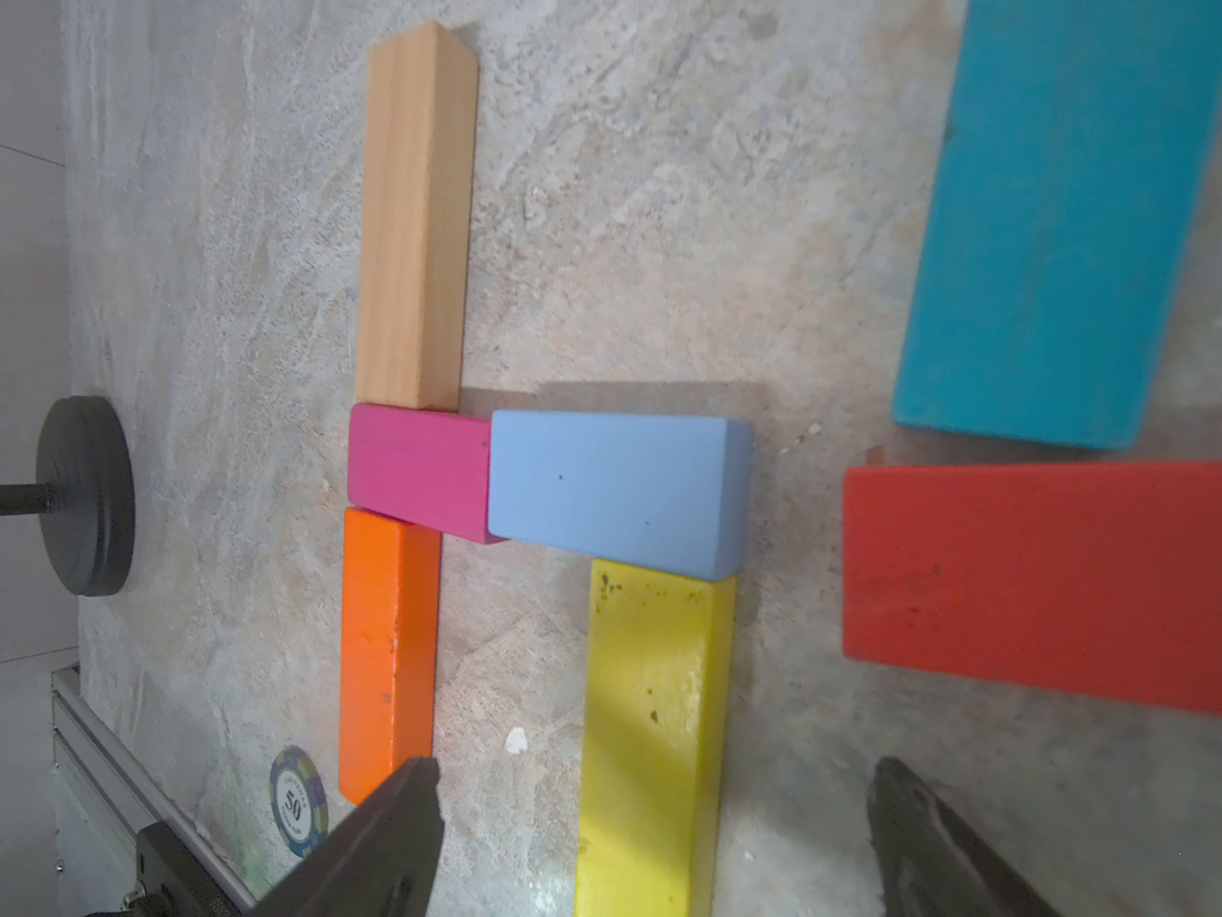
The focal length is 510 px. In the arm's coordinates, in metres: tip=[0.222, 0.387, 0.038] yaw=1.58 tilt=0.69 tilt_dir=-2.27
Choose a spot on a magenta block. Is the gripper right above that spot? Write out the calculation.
Magenta block: pixel (417, 468)
Where the gripper would land: (676, 755)
Error right in the image ≈ -0.079 m
Error up in the image ≈ 0.053 m
Image right, in the arm's axes = (cos(yaw), sin(yaw)) = (cos(1.58), sin(1.58)) = (-0.009, 1.000)
Image up, in the arm's axes = (-sin(yaw), cos(yaw)) = (-1.000, -0.009)
Move = error right × image right + error up × image up = -0.079 × (-0.009, 1.000) + 0.053 × (-1.000, -0.009) = (-0.052, -0.079) m
Goal = tip + move = (0.222, 0.387) + (-0.052, -0.079) = (0.170, 0.308) m
Distance to move = √((-0.052)² + (-0.079)²) = 0.095 m
Lined up (within 0.02 m)? 0.095 ≥ 0.02, so no
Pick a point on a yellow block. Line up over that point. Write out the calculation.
Yellow block: pixel (652, 730)
Where the gripper would land: (676, 755)
Error right in the image ≈ -0.006 m
Error up in the image ≈ 0.003 m
Image right, in the arm's axes = (cos(yaw), sin(yaw)) = (cos(1.58), sin(1.58)) = (-0.009, 1.000)
Image up, in the arm's axes = (-sin(yaw), cos(yaw)) = (-1.000, -0.009)
Move = error right × image right + error up × image up = -0.006 × (-0.009, 1.000) + 0.003 × (-1.000, -0.009) = (-0.003, -0.006) m
Goal = tip + move = (0.222, 0.387) + (-0.003, -0.006) = (0.219, 0.381) m
Distance to move = √((-0.003)² + (-0.006)²) = 0.007 m
Already lined up (within 0.02 m)? 0.007 < 0.02, so yes
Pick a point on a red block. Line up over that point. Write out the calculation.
Red block: pixel (1120, 587)
Where the gripper would land: (676, 755)
Error right in the image ≈ 0.065 m
Error up in the image ≈ 0.039 m
Image right, in the arm's axes = (cos(yaw), sin(yaw)) = (cos(1.58), sin(1.58)) = (-0.009, 1.000)
Image up, in the arm's axes = (-sin(yaw), cos(yaw)) = (-1.000, -0.009)
Move = error right × image right + error up × image up = 0.065 × (-0.009, 1.000) + 0.039 × (-1.000, -0.009) = (-0.040, 0.065) m
Goal = tip + move = (0.222, 0.387) + (-0.040, 0.065) = (0.182, 0.452) m
Distance to move = √((-0.040)² + 0.065²) = 0.076 m
Already lined up (within 0.02 m)? 0.076 ≥ 0.02, so no
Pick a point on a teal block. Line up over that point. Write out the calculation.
Teal block: pixel (1049, 222)
Where the gripper would land: (676, 755)
Error right in the image ≈ 0.057 m
Error up in the image ≈ 0.084 m
Image right, in the arm's axes = (cos(yaw), sin(yaw)) = (cos(1.58), sin(1.58)) = (-0.009, 1.000)
Image up, in the arm's axes = (-sin(yaw), cos(yaw)) = (-1.000, -0.009)
Move = error right × image right + error up × image up = 0.057 × (-0.009, 1.000) + 0.084 × (-1.000, -0.009) = (-0.085, 0.056) m
Goal = tip + move = (0.222, 0.387) + (-0.085, 0.056) = (0.137, 0.443) m
Distance to move = √((-0.085)² + 0.056²) = 0.102 m
Already lined up (within 0.02 m)? 0.102 ≥ 0.02, so no
